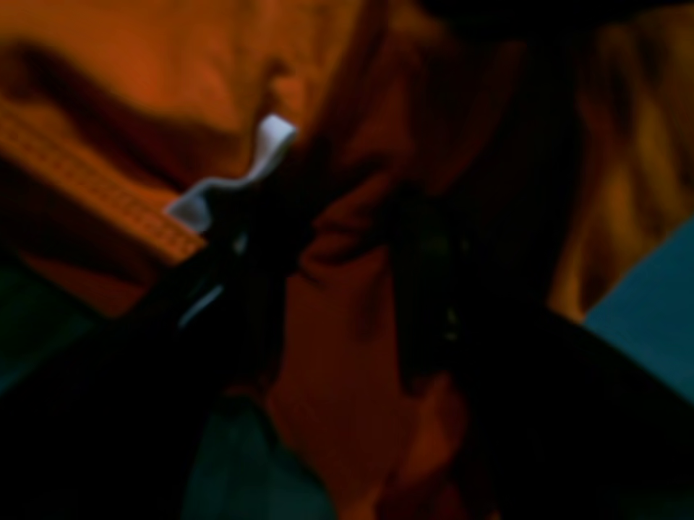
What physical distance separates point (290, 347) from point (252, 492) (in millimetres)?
45

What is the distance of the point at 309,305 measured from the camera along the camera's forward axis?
104 millimetres

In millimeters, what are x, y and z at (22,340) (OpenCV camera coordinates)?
(-84, 21, 101)

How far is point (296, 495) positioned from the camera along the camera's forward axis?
0.366ft

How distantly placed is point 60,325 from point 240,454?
5.8cm

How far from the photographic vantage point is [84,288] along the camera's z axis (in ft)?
0.325

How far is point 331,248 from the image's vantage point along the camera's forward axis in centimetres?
10.3

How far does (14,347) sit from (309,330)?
7.7 cm

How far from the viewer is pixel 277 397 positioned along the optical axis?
0.101 metres

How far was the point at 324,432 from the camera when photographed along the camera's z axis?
99 mm

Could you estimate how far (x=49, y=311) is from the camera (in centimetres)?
10.1

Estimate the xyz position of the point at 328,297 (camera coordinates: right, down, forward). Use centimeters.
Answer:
(-0.5, 1.0, 10.4)

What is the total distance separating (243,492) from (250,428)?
0.021 m

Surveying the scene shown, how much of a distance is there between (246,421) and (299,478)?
24 mm

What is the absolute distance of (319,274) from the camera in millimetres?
104

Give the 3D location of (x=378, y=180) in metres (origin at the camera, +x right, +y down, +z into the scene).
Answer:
(0.008, -0.020, 0.102)

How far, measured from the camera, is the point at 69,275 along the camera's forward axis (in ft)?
0.325
